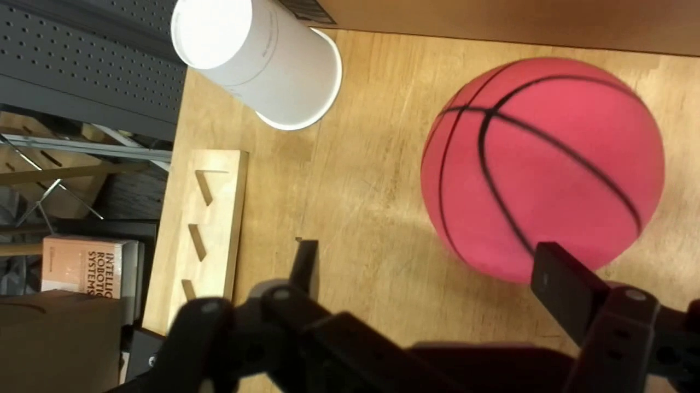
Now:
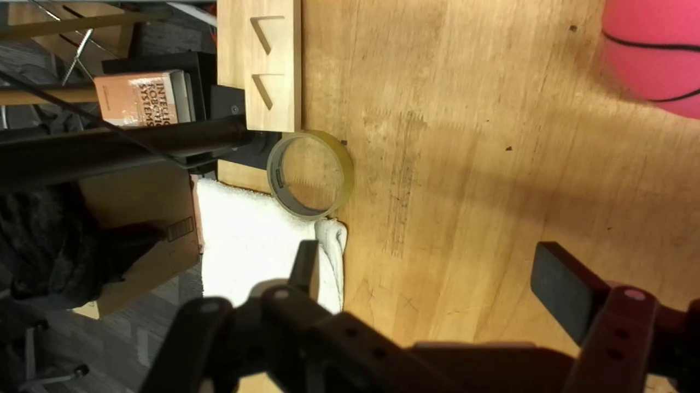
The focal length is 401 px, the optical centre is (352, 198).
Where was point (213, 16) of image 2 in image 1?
hidden
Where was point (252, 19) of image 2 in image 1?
[184, 279]
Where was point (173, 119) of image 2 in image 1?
[116, 290]
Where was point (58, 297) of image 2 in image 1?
out of view
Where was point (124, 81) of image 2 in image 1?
[74, 246]
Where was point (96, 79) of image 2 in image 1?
[46, 239]
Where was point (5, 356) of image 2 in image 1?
out of view
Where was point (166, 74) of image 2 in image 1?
[119, 245]
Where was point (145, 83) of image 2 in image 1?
[95, 251]
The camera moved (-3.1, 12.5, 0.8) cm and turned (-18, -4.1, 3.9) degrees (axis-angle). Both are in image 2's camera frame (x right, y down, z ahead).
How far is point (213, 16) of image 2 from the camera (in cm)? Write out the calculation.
In image 1: hidden, so can't triangulate
Depth by eye ≈ 133.9 cm
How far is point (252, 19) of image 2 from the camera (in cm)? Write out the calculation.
In image 1: (184, 279)
Lens distortion: small
With the camera's turn undone = (184, 279) rotated by (18, 4.1, -3.9) degrees = (221, 161)
Parallax in y = 161 − 19 = 142 px
Pixels from centre = 161 − 198 = -37 px
Depth = (focal length × move down − pixels from centre × move ahead) / parallax = (401 × 12.5 − (-37) × 0.8) / 142 = (5012.5 − (-29.6)) / 142 = 5042.1 / 142 = 35.5 cm
